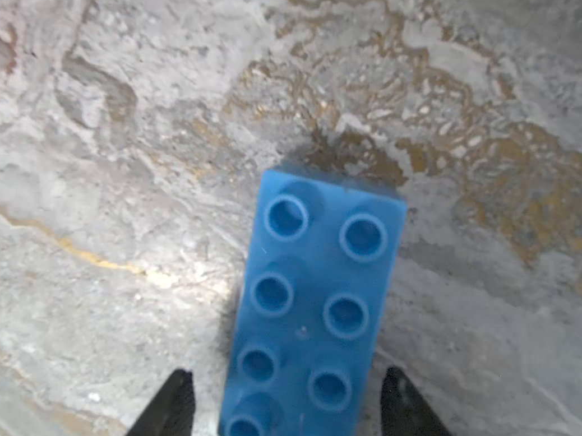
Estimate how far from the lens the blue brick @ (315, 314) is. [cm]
8.2
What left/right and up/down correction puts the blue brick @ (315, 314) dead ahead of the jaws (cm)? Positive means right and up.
(0.5, 2.6)
